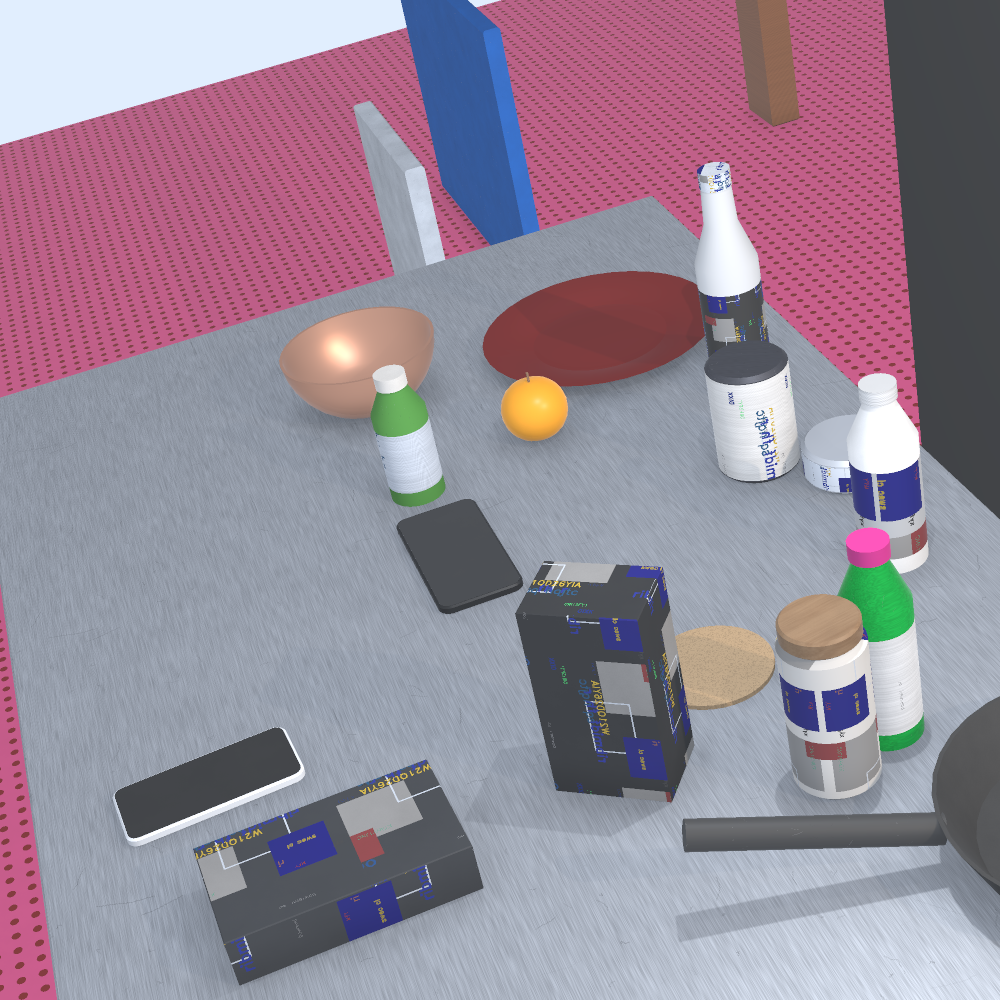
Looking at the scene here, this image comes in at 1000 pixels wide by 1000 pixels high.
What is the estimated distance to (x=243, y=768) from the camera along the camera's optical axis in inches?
58.52

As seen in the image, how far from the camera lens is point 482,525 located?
171.4cm

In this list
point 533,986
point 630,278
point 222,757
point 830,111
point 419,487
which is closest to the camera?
point 533,986

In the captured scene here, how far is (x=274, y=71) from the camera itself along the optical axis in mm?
5897

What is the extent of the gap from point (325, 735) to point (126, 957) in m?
0.25

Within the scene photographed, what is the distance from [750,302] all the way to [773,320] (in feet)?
0.60

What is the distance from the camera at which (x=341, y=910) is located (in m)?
1.30

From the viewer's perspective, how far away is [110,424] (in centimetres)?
203.9

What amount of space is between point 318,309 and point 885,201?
2425mm

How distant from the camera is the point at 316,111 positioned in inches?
217.32

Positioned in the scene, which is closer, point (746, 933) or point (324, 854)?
point (746, 933)

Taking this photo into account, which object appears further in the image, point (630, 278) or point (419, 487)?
point (630, 278)

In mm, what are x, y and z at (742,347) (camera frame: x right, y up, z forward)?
(216, 136, 1688)

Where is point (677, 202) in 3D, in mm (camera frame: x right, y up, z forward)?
(423, 710, 4510)

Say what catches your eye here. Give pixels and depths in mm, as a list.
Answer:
- bowl (356,357): 2010 mm
- bottle (405,440): 1741 mm

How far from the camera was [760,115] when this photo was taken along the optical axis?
4.83 metres

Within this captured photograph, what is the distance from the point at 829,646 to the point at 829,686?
3.2 centimetres

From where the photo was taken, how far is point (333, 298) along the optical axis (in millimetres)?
2197
